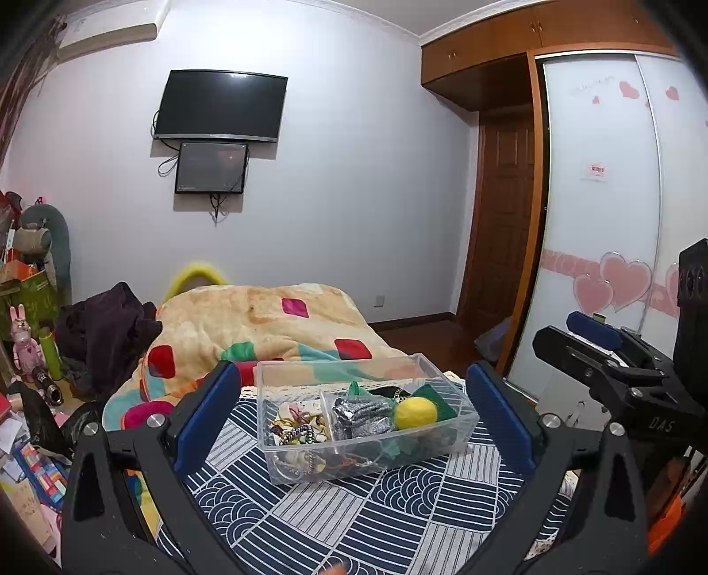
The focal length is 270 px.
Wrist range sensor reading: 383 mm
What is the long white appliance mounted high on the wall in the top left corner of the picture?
An air conditioner
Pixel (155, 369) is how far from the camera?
About 511 millimeters from the camera.
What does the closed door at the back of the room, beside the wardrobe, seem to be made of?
It seems to be made of brown wood.
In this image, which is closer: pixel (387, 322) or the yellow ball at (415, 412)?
The nearer one is the yellow ball at (415, 412).
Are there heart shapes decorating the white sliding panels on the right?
Yes, the white sliding panels have pink hearts on them.
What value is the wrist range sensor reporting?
The wrist range sensor is reporting 383 mm.
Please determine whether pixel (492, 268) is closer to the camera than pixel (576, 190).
No.
